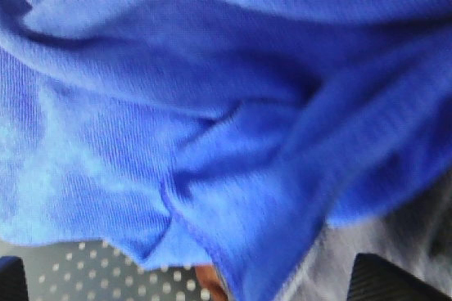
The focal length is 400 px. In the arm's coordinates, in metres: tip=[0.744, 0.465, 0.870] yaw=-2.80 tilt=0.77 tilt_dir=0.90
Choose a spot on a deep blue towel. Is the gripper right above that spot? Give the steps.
Deep blue towel: at (182, 131)
Where the gripper would land: (260, 209)
Error right in the picture: about -0.049 m
Error up in the picture: about 0.003 m
Picture right, in the arm's axes = (cos(yaw), sin(yaw)) = (cos(-2.80), sin(-2.80)) = (-0.942, -0.335)
Picture up, in the arm's axes = (-sin(yaw), cos(yaw)) = (0.335, -0.942)
Move = error right * picture right + error up * picture up = -0.049 * (-0.942, -0.335) + 0.003 * (0.335, -0.942) = (0.047, 0.014) m
New position = tip + move = (0.744, 0.465) + (0.047, 0.014) = (0.791, 0.479) m
Length of the move = sqrt(0.047^2 + 0.014^2) = 0.049 m
Lined up (within 0.02 m)? 0.049 >= 0.02, so no
